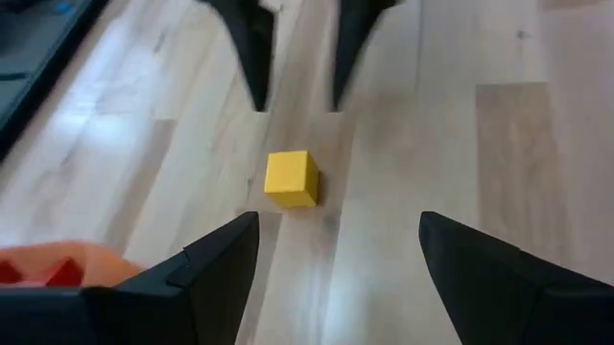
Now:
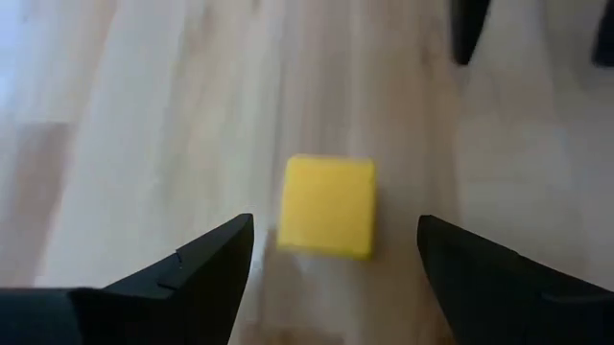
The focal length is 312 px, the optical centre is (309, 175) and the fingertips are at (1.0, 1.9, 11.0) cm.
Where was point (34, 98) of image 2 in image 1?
[162, 108]
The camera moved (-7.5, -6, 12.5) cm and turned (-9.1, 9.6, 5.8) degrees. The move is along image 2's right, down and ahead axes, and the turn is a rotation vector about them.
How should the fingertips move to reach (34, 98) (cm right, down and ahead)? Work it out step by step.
Same point in image 1: (162, 108)
Lens distortion: small, but there's too little parallax to triangulate reliably
Depth by eye ≈ 15.7 cm
Right of the camera ≈ -14.1 cm
Down from the camera ≈ -4.0 cm
From the fingertips = (right, down, depth) - fingertips = (-14.1, -4.0, 15.7) - (1.0, 1.9, 11.0) = (-15.1, -5.9, 4.7) cm
Between the fingers? no
